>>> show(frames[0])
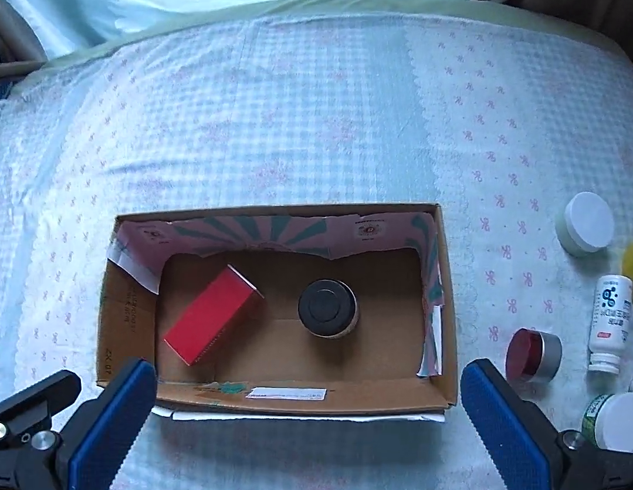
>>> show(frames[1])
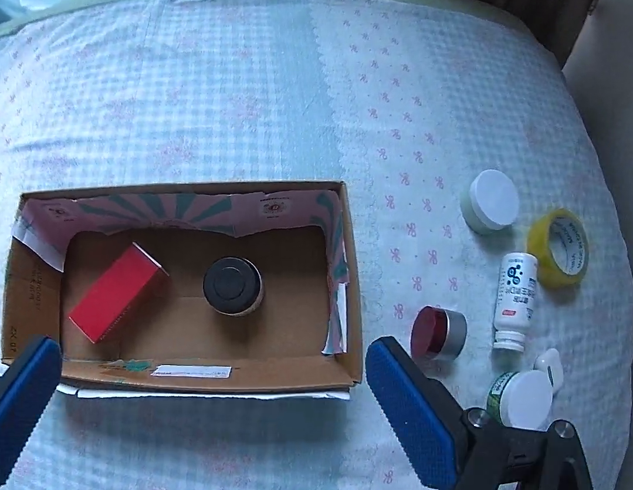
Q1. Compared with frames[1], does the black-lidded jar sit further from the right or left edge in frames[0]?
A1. Left

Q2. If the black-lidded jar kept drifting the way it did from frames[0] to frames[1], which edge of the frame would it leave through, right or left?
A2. Left

